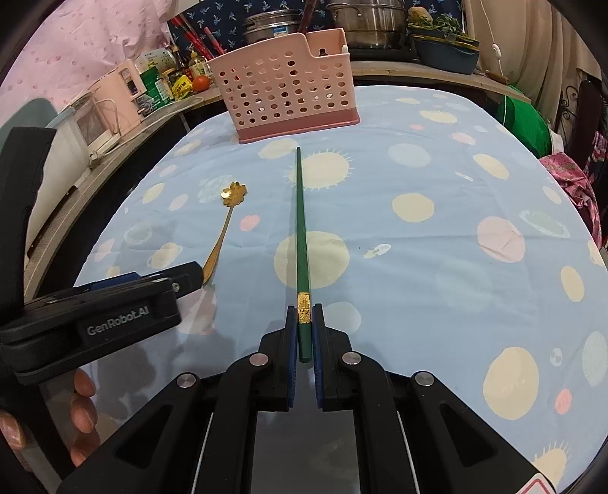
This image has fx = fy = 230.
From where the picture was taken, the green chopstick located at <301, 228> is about 17 cm away.
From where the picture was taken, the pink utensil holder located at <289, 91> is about 25 cm away.
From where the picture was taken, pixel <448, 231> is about 15 cm away.
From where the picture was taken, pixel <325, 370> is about 8 cm away.
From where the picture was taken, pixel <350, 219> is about 18 cm away.
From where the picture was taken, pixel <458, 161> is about 20 cm away.
